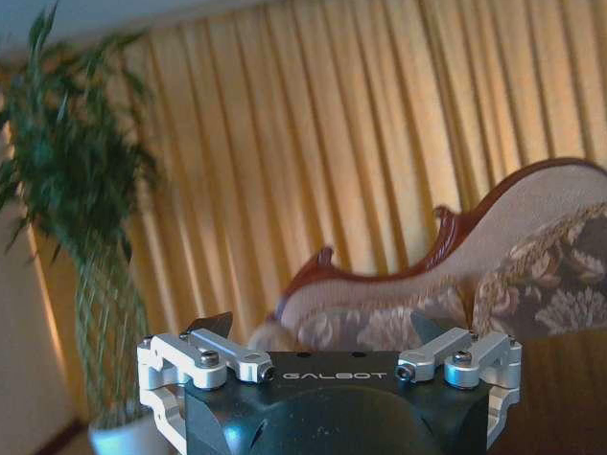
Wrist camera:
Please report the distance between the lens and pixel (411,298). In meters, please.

about 1.57 m

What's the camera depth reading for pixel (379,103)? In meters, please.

about 2.24 m

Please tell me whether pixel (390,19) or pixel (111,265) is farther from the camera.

pixel (390,19)

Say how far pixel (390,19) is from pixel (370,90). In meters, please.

about 0.43 m

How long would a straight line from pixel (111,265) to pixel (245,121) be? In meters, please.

about 1.14 m

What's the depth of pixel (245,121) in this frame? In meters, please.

about 2.29 m

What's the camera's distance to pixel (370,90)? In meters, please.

about 2.24 m

